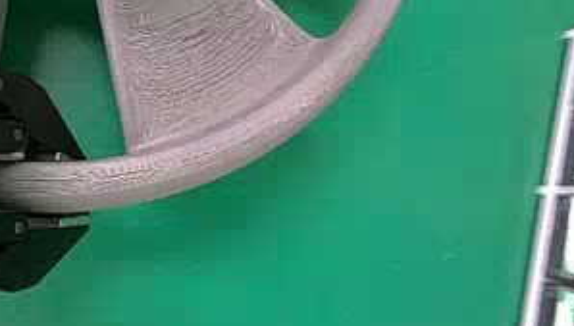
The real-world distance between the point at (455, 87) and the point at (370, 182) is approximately 0.118 metres.
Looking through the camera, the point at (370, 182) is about 0.306 metres away.
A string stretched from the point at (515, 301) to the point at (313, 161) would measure 0.241 metres.
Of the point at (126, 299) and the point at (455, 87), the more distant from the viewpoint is the point at (455, 87).
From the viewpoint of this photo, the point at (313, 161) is 0.285 metres away.
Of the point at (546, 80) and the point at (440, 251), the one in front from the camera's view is the point at (440, 251).
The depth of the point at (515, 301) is 0.376 metres.
